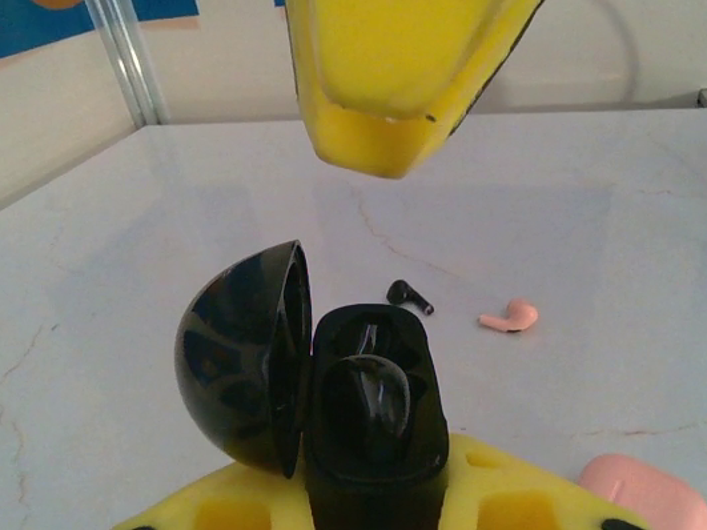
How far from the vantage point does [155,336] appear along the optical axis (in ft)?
1.101

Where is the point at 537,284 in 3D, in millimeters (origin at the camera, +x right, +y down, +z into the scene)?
(114, 12, 321)

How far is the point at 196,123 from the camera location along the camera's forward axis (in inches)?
30.67

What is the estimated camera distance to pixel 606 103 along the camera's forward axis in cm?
59.8

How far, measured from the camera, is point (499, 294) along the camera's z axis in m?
0.319

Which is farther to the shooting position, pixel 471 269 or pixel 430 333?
pixel 471 269

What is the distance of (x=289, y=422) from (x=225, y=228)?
1.291 feet

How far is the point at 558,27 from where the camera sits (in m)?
0.573

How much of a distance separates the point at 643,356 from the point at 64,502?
287 mm

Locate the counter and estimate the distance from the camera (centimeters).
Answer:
(610, 208), 38.3 centimeters

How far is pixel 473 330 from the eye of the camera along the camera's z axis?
0.295m

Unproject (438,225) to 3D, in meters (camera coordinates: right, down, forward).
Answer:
(0.065, -0.030, 0.397)

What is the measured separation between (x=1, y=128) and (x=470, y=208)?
0.522 meters

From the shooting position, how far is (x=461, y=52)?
6.2 cm

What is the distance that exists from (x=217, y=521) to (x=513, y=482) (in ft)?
0.129

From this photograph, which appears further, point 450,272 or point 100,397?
point 450,272

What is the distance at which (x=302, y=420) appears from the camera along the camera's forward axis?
2.91 inches

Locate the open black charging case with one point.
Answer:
(373,414)

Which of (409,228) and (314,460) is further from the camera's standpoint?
(409,228)
